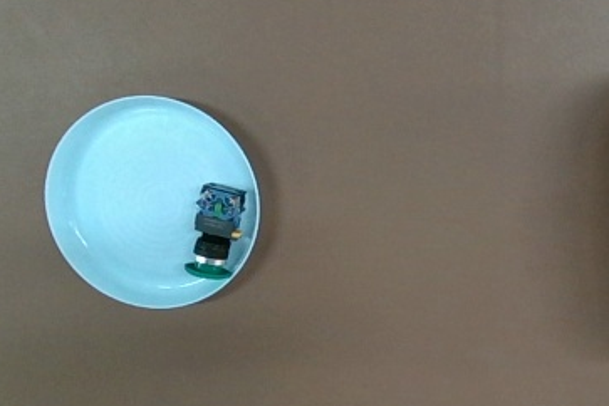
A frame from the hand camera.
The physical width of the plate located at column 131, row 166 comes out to 7.2 in.
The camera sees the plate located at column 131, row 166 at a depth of 22.4 in.
